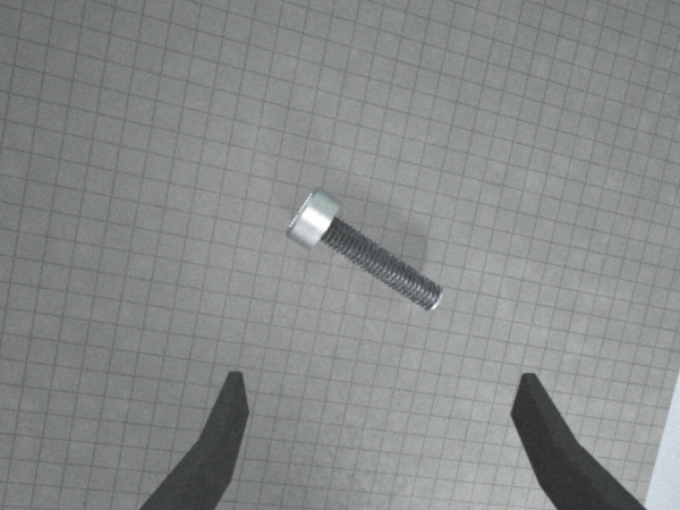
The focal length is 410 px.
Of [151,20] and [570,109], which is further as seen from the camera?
[570,109]

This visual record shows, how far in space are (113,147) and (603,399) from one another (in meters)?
0.32

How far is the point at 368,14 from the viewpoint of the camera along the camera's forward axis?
21.9cm

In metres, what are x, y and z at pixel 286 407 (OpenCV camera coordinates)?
(-0.030, 0.086, 0.231)

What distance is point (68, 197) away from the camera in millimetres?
205

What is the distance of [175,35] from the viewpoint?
20.6cm

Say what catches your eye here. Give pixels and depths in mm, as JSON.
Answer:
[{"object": "bolt", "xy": [359, 248], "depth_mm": 207}]

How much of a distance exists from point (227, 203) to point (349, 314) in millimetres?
90

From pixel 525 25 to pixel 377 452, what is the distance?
260 millimetres

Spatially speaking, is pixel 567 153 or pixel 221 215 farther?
pixel 567 153

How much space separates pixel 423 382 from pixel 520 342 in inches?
2.56

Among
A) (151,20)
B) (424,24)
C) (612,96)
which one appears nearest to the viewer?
(151,20)

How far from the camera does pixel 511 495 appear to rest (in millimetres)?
258

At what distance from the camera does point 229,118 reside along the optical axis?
213 millimetres

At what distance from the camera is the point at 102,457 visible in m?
0.22

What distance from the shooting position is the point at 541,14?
23.4 centimetres

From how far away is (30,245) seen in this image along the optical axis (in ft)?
0.67

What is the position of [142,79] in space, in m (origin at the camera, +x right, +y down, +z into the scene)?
(-0.098, -0.087, 0.205)
